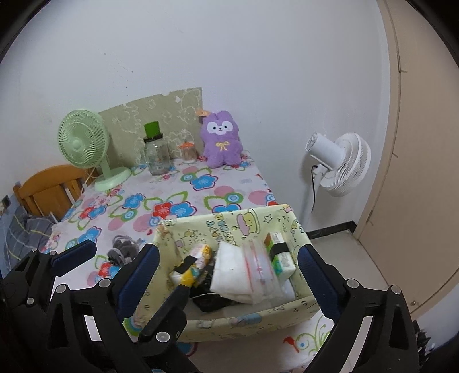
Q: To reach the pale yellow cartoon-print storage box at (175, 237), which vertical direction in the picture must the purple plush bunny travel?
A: Down.
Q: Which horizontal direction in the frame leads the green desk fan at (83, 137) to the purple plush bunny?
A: Right.
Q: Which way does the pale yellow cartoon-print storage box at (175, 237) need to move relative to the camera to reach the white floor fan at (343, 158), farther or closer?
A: Farther.
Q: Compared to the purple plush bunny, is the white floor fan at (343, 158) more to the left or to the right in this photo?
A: Right.
